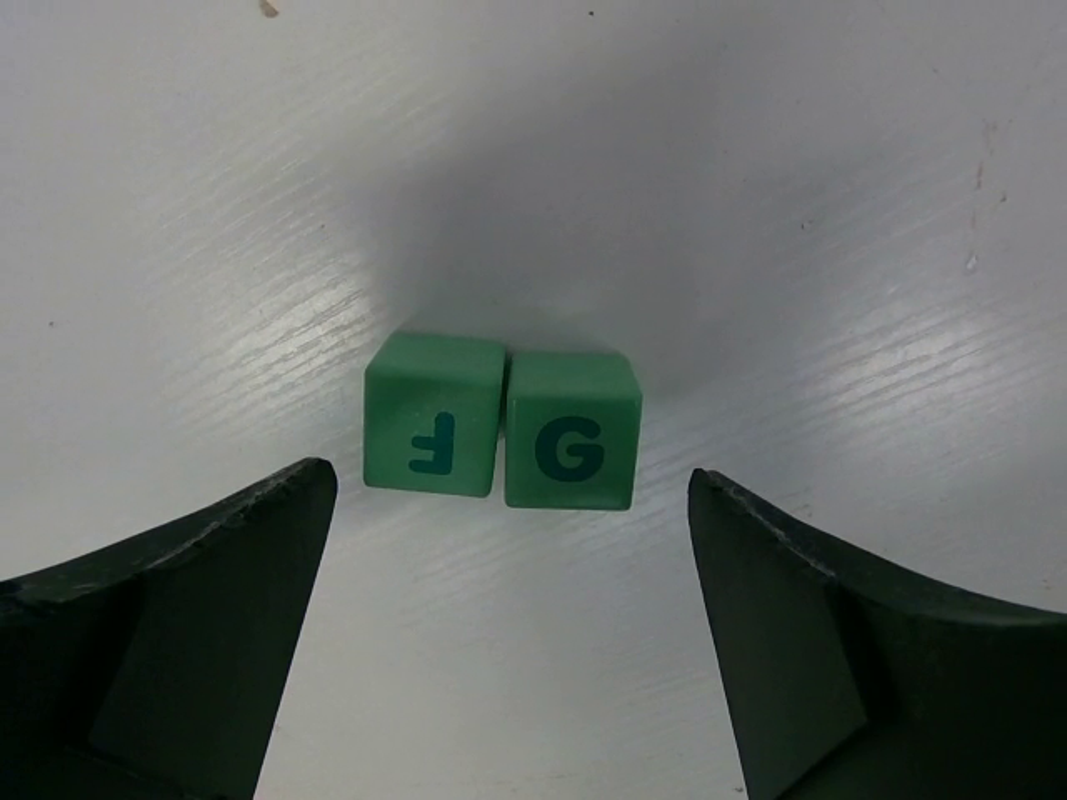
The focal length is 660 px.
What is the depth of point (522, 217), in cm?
15.6
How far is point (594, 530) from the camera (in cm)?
18.9
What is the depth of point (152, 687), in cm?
8.2
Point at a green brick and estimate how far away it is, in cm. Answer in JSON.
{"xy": [430, 387], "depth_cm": 13.9}
